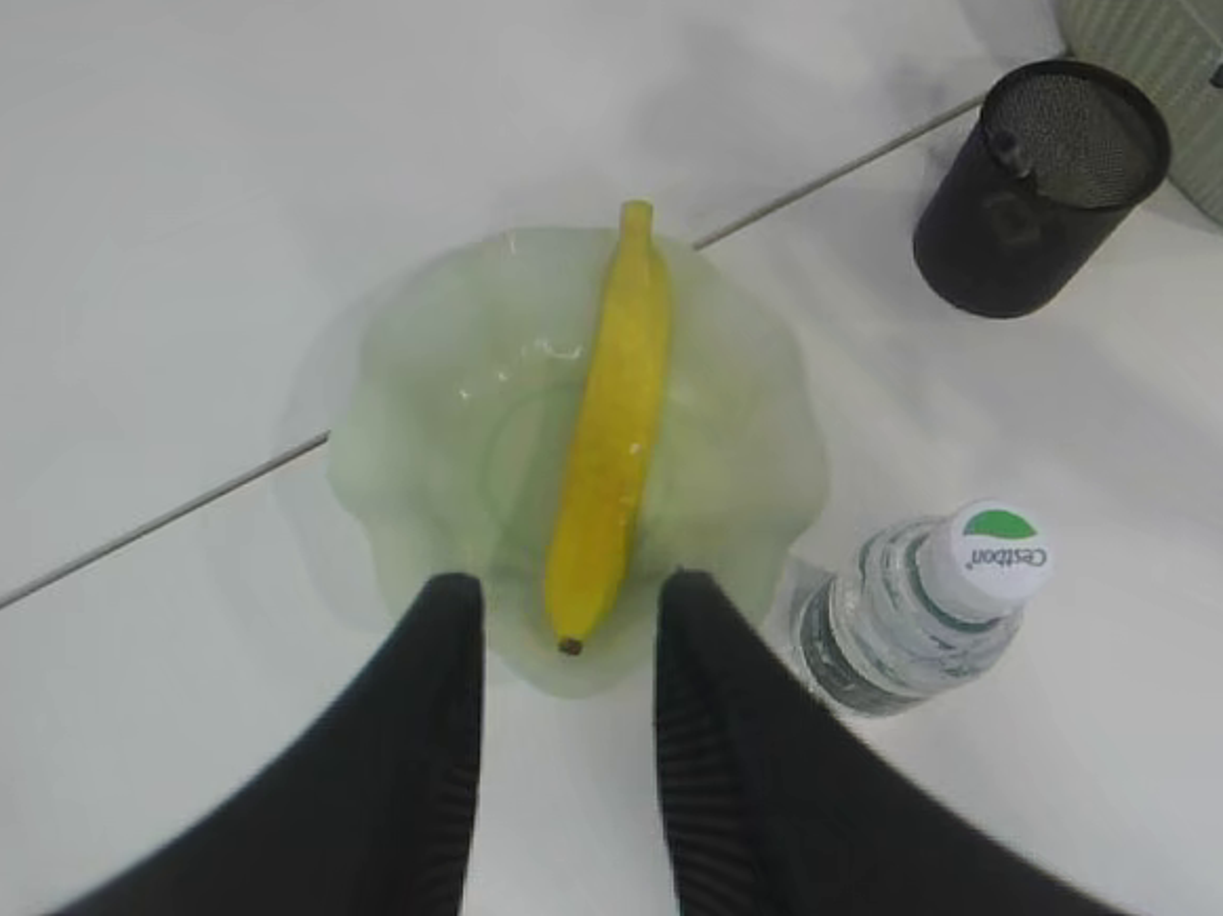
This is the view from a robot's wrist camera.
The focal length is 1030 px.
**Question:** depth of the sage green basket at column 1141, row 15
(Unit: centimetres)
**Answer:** approx. 53.6 centimetres

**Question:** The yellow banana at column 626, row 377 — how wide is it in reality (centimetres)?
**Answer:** approx. 3.8 centimetres

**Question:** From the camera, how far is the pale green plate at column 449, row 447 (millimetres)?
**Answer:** approx. 506 millimetres

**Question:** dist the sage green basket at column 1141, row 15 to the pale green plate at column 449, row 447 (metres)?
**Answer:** approx. 0.417 metres

